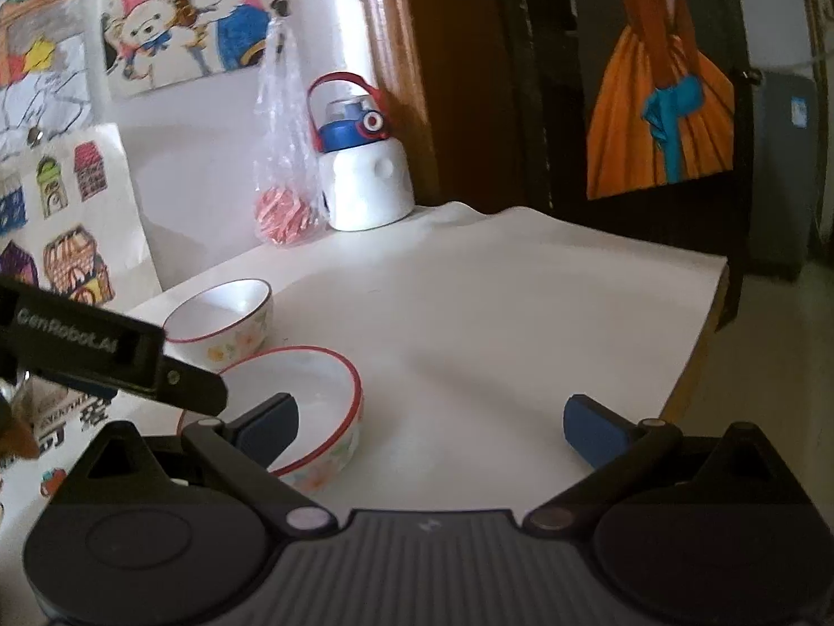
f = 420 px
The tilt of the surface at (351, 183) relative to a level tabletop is 88 degrees.
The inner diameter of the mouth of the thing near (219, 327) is 8.5cm.
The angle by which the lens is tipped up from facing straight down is 61 degrees.
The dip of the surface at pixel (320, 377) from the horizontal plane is 73 degrees.
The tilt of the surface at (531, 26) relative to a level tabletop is 89 degrees.
